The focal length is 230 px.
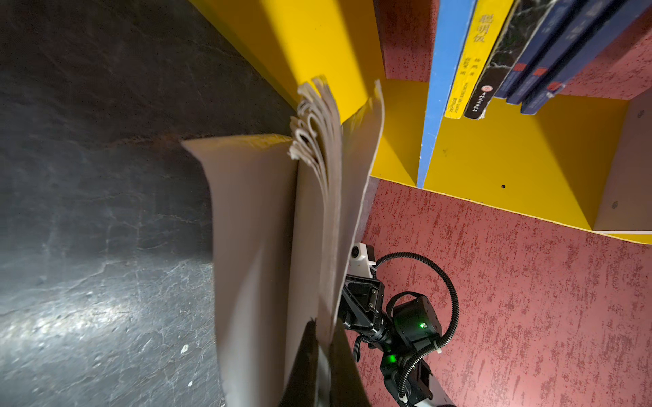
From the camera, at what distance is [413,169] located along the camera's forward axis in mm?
455

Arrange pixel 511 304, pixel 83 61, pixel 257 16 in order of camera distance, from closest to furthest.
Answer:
pixel 83 61, pixel 257 16, pixel 511 304

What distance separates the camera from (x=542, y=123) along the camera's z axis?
39.6cm

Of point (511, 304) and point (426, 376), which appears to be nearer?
point (426, 376)

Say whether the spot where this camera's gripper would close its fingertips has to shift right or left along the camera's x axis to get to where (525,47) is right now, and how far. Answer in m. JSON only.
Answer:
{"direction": "right", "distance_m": 0.100}

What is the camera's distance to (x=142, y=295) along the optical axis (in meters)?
0.149

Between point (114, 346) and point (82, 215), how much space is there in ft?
0.270

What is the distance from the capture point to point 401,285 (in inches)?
31.66

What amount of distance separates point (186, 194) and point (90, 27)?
0.089 metres

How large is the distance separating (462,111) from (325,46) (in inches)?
6.24

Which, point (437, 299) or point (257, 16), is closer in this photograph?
point (257, 16)

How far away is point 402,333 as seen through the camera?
0.380 meters

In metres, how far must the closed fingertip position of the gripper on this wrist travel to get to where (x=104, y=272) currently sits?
0.125

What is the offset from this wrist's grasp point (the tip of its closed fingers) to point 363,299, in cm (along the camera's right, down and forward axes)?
(6.2, 8.7, 25.5)

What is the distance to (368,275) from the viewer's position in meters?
0.415

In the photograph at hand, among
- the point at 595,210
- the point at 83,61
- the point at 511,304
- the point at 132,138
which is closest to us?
the point at 83,61

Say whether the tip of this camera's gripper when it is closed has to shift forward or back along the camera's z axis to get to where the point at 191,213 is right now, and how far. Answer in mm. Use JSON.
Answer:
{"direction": "forward", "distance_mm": 72}

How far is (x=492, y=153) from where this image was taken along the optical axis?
0.417 meters

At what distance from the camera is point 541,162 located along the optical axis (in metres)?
0.390

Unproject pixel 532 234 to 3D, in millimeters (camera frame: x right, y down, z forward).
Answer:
(644, 92, 704)

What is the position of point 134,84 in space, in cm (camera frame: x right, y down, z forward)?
(-9.6, -5.6, 11.7)

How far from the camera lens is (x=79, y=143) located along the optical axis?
0.343ft

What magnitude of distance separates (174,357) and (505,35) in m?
0.293

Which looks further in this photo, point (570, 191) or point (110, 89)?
point (570, 191)

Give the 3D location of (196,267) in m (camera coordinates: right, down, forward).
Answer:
(-0.101, 0.048, 0.182)

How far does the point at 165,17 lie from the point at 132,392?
22.5 cm

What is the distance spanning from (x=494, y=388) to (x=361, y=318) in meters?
0.656
